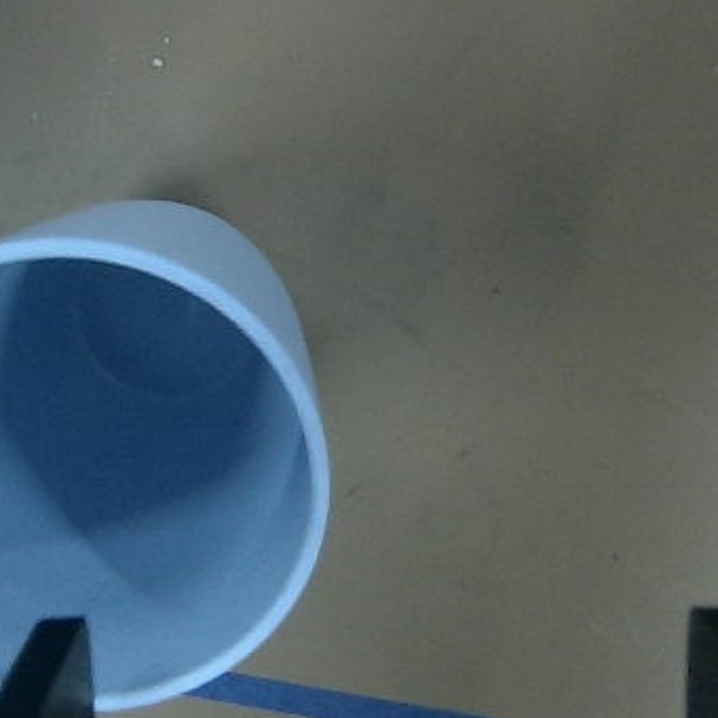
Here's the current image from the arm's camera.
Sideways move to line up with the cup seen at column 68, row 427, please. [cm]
7.0 cm left.
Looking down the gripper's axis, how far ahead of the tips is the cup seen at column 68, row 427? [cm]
7.3 cm.
